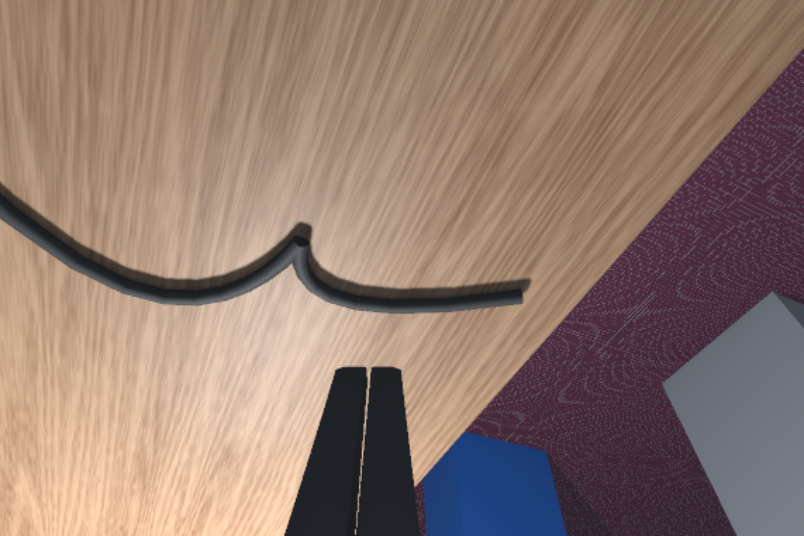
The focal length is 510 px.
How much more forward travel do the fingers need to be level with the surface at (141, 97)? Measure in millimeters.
Around 95 millimeters.
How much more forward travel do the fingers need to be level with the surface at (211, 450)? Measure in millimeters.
Around 94 millimeters.
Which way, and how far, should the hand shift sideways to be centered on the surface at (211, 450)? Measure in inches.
4.5 inches to the left.
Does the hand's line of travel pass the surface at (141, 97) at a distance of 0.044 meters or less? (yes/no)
No.
